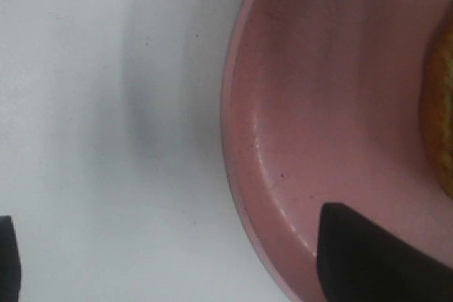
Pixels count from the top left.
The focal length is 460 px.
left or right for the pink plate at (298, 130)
right
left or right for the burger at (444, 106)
right
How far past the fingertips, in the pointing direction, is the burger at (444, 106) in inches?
2.5 inches
